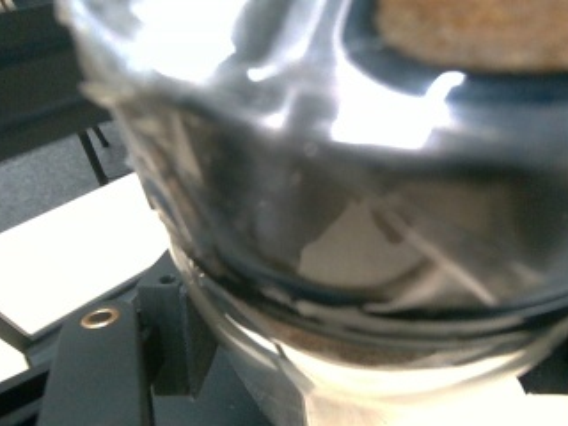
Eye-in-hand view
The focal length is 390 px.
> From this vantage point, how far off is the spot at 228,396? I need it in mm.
Depth: 274 mm.
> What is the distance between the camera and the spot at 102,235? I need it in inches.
I'd estimate 14.4 in.
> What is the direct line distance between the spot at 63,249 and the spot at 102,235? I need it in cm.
About 3.3 cm apart.
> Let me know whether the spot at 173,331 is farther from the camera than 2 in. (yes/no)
yes
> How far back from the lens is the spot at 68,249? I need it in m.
Approximately 0.356 m.
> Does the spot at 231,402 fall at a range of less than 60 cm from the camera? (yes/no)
yes
